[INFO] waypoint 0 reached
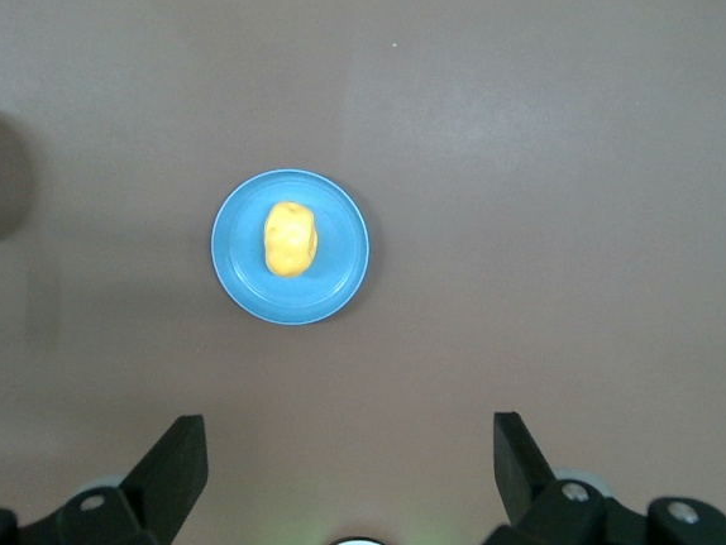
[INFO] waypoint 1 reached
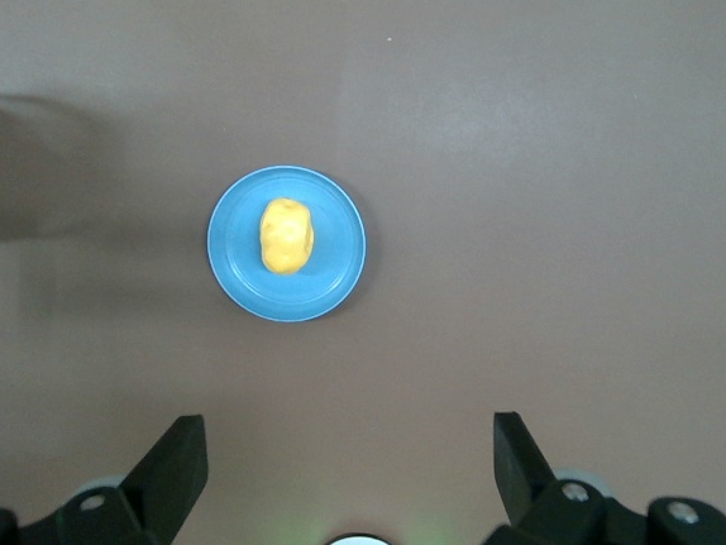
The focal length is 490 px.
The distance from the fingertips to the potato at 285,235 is 43.3 centimetres.
